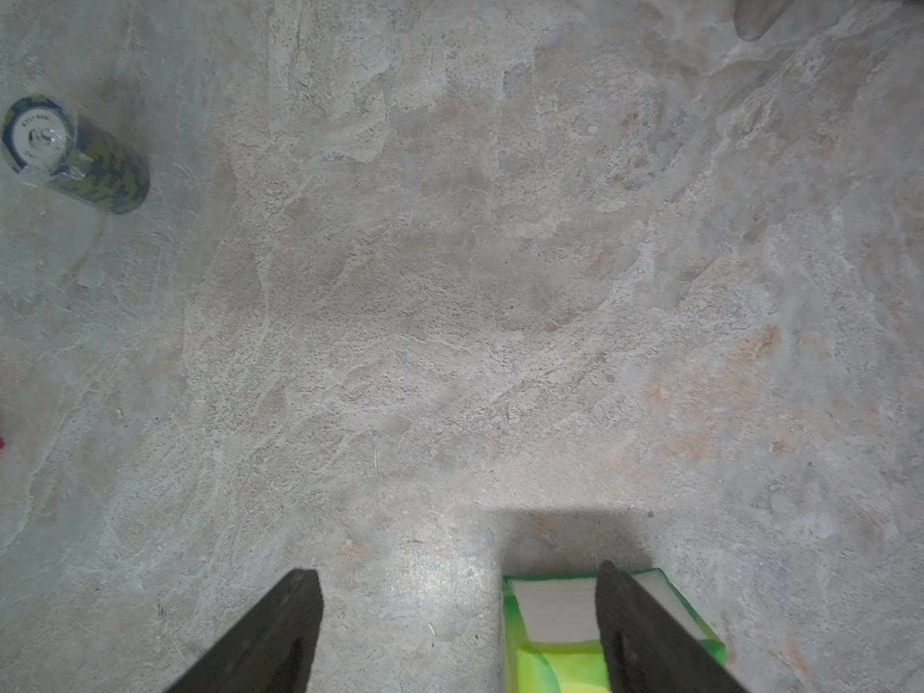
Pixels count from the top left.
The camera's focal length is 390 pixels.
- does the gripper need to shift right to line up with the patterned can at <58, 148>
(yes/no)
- No
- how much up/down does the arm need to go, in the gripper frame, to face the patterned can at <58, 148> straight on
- Up 0.090 m
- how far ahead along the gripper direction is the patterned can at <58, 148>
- 0.147 m
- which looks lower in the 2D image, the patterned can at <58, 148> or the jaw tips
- The jaw tips
